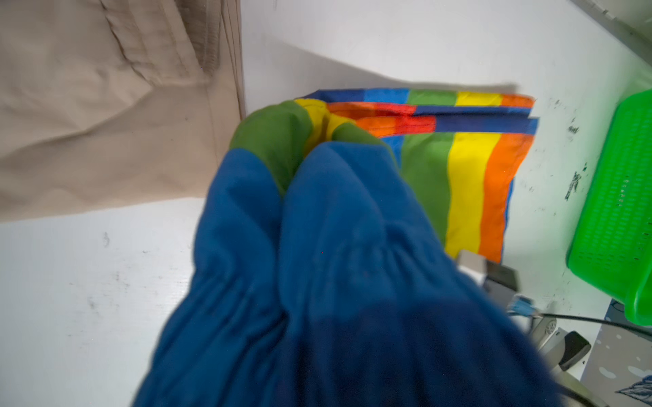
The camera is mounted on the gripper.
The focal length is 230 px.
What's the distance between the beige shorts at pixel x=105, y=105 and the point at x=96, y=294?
About 15.7 cm

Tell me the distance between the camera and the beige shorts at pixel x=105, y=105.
About 15.8 cm

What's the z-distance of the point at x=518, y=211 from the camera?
About 35.9 cm

